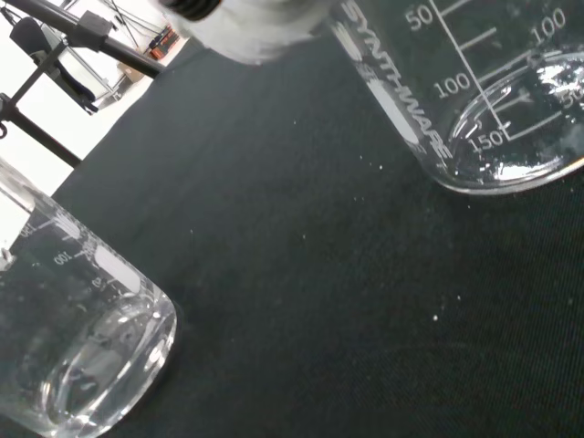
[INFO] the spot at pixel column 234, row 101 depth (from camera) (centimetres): 37.6
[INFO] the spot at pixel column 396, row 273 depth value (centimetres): 15.8
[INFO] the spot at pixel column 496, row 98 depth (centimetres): 13.4
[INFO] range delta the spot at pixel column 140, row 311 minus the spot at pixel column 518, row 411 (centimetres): 9.3
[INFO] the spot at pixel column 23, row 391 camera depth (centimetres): 17.7
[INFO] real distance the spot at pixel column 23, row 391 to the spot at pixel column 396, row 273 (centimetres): 12.2
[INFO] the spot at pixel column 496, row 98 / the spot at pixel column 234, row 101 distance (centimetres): 26.2
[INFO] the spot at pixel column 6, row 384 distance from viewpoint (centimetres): 17.4
